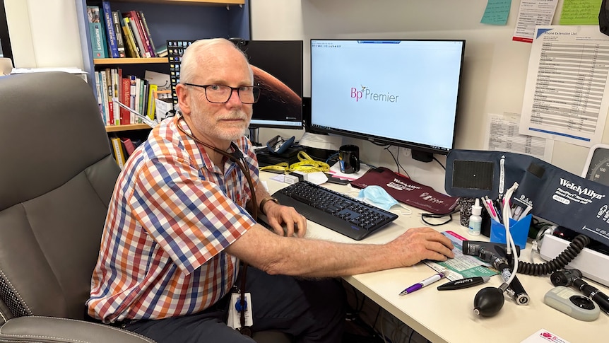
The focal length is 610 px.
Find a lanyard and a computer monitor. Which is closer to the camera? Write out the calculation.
Lanyard: at (254, 208), depth ≈ 168.4 cm
Computer monitor: at (388, 91), depth ≈ 187.9 cm
Depths: 168.4 < 187.9
Closer to the camera: lanyard
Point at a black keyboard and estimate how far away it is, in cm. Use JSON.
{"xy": [335, 209], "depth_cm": 167.8}
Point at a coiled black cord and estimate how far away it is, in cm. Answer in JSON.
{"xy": [556, 260], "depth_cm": 138.3}
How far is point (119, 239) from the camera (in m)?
1.47
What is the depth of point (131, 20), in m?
2.46
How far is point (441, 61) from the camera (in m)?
1.72
